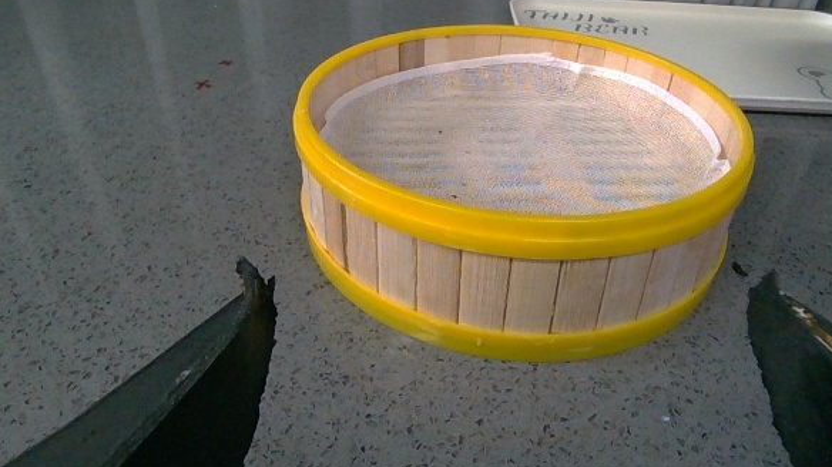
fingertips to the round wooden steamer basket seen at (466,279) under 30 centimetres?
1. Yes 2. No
1.
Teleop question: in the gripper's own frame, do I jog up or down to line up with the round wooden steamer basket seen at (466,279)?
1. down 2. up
1.
